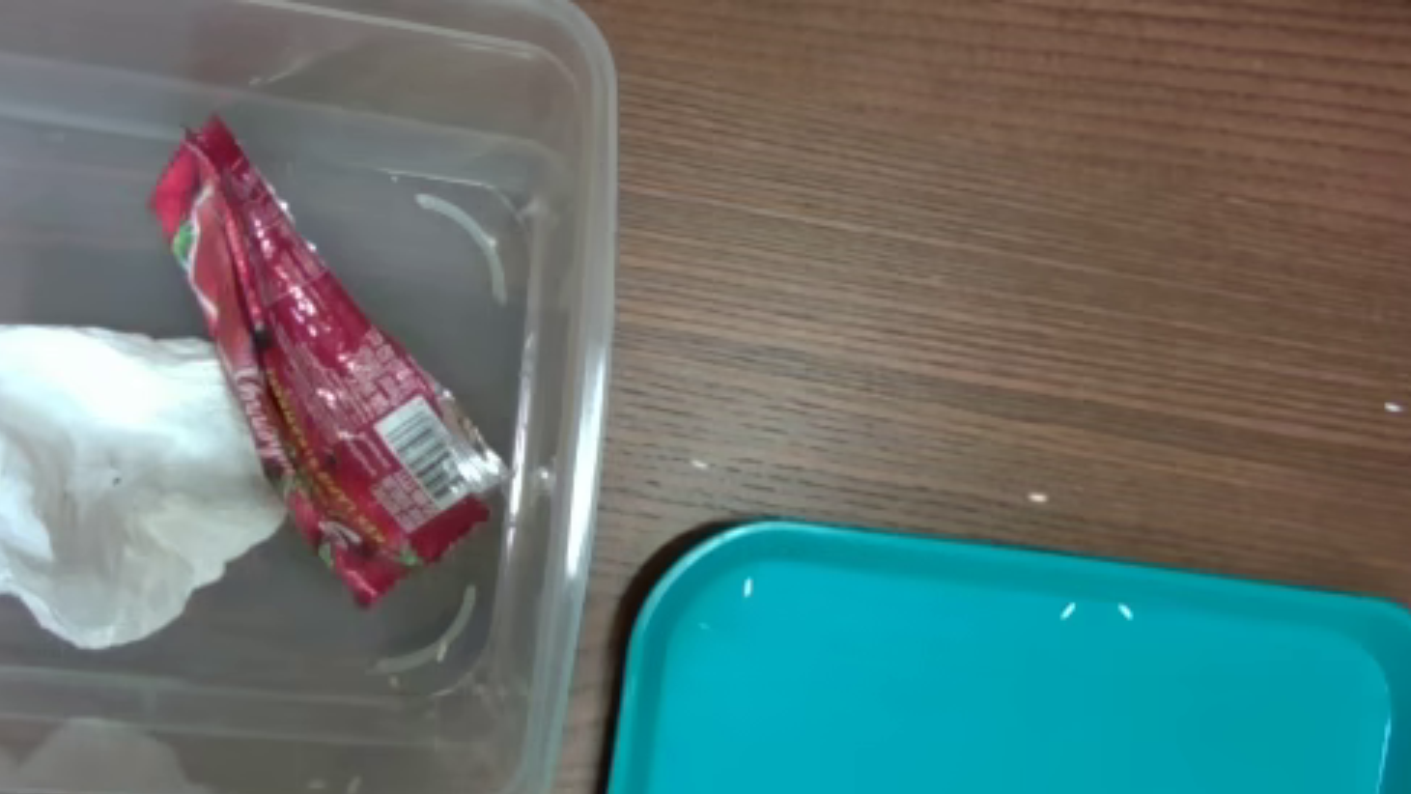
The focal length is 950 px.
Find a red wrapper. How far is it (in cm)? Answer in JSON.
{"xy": [317, 360], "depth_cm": 26.9}
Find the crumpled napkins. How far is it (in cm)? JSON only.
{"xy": [44, 494], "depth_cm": 24.3}
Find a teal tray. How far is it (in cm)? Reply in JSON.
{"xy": [1056, 728], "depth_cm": 32.7}
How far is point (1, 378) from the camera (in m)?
0.24
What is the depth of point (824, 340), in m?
0.31
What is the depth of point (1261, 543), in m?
0.34
